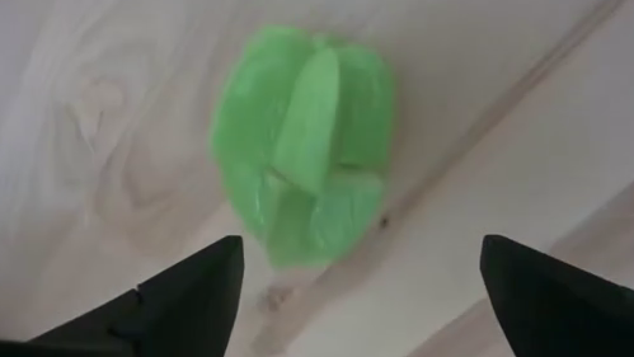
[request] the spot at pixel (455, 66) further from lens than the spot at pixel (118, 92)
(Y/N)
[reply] N.
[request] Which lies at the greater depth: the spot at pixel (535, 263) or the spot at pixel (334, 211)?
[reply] The spot at pixel (334, 211).
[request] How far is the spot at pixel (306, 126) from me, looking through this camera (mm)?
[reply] 101 mm.
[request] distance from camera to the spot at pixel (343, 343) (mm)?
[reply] 167 mm.
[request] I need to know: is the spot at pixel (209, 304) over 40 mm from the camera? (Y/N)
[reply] Y.
